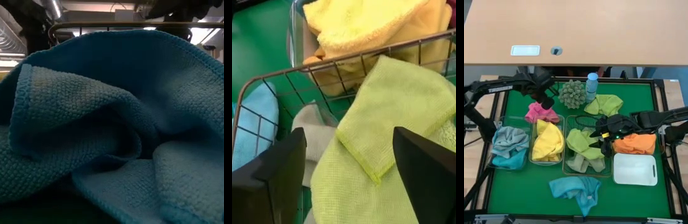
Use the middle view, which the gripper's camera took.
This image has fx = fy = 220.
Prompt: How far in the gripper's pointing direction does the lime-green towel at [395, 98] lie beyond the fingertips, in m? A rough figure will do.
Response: 0.10 meters

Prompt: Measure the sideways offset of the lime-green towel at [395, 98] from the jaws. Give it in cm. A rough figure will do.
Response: right: 5 centimeters

